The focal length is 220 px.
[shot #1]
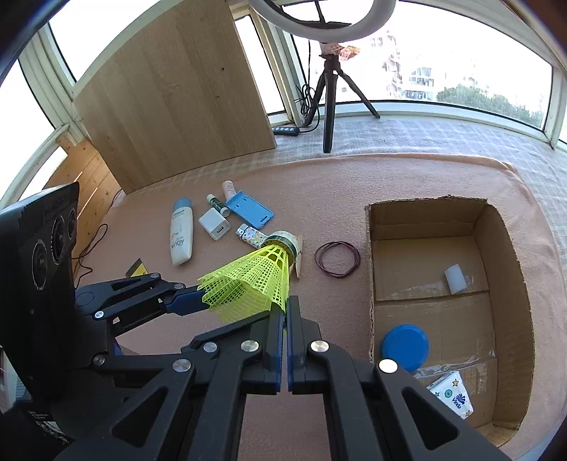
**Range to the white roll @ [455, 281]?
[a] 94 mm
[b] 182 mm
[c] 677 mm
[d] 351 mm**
[b] 182 mm

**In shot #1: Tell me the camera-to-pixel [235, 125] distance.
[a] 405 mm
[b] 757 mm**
[a] 405 mm

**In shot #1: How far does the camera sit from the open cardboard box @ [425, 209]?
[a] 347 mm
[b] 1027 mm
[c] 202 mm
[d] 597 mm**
[c] 202 mm

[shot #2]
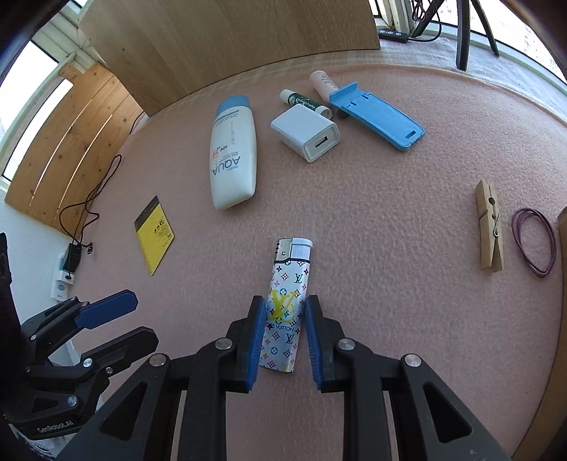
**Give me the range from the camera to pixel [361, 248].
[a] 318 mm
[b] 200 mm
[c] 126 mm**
[c] 126 mm

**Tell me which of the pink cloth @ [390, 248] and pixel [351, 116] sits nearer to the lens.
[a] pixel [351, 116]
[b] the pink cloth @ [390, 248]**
[b] the pink cloth @ [390, 248]

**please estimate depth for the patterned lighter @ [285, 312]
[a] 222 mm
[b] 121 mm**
[b] 121 mm

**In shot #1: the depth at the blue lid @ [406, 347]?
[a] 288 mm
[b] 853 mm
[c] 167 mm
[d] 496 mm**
[c] 167 mm

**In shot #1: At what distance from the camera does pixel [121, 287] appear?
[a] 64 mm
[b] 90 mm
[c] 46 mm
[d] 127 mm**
[d] 127 mm

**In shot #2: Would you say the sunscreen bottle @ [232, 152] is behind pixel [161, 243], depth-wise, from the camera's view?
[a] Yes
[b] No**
[b] No

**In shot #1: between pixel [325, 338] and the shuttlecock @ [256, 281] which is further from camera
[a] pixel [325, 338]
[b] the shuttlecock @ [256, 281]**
[a] pixel [325, 338]

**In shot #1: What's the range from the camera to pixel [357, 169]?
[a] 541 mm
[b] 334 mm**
[b] 334 mm

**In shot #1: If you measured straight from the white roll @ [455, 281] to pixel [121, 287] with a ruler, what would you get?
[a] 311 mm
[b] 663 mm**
[a] 311 mm

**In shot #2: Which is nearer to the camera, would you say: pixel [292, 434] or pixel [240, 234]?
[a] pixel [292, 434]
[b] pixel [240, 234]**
[a] pixel [292, 434]

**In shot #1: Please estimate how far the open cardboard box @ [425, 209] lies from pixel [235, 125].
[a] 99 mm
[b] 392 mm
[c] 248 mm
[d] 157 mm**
[b] 392 mm

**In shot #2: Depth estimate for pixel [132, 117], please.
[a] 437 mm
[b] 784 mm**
[a] 437 mm

